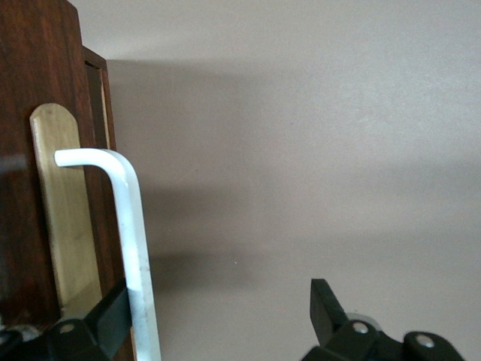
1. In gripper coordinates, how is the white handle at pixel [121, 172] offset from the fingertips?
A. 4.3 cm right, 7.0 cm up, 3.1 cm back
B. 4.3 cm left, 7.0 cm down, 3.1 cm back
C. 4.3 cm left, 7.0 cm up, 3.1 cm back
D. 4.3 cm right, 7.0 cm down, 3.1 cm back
C
